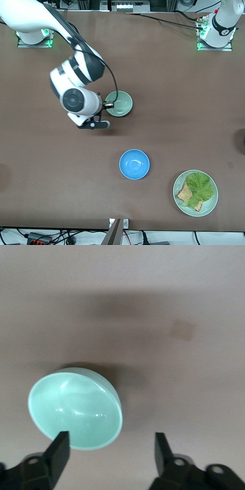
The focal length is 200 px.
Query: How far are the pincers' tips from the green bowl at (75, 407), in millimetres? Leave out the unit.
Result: 149
